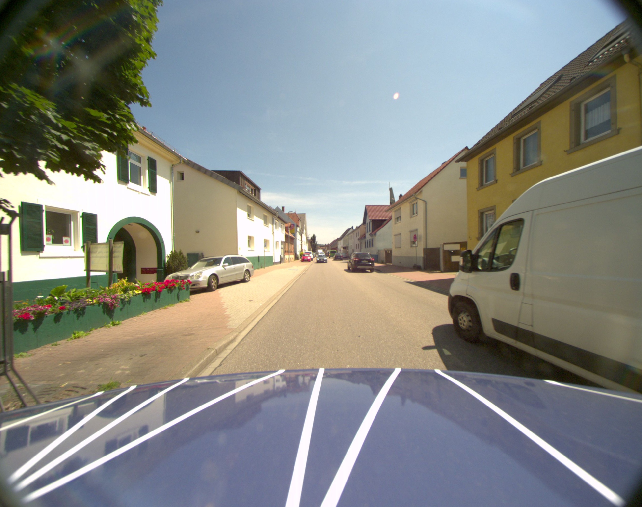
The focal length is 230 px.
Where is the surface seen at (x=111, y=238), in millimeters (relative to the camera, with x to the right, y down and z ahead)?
(-9246, -763, 9883)

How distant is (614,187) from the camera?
1.94m

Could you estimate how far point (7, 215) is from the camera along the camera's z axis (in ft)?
22.0

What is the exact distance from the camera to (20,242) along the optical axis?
694cm

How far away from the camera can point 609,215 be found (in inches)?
75.5

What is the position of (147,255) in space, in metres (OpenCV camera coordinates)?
(-10.02, -0.04, 12.95)

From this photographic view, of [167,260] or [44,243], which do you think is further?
[167,260]

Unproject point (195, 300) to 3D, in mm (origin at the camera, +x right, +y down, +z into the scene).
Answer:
(-4380, 1524, 7777)

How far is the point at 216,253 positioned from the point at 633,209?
18846 mm

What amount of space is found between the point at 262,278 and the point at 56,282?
879 centimetres

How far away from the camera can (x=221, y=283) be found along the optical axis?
9.50 meters

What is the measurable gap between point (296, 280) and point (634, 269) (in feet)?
43.9

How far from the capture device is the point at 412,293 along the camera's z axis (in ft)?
30.2

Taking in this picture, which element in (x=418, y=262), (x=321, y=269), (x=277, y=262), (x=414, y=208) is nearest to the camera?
(x=418, y=262)

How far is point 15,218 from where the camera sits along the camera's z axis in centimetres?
687

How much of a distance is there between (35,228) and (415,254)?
2192 centimetres

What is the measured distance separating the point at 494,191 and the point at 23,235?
713 inches

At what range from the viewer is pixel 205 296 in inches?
342

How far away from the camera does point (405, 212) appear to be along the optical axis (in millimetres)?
22625

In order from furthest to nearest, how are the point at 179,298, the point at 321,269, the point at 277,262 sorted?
the point at 277,262, the point at 321,269, the point at 179,298

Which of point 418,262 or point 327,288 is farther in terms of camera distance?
point 418,262

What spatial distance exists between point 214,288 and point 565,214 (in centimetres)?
978

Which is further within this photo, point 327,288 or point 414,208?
point 414,208
